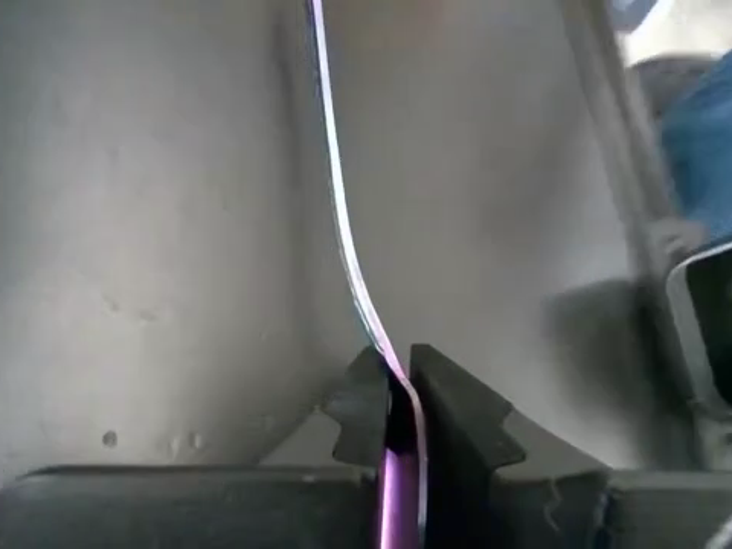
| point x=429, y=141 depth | 15 cm |
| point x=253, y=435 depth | 11 cm |
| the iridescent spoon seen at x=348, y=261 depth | 13 cm |
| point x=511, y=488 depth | 5 cm |
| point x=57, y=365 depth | 11 cm |
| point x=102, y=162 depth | 12 cm |
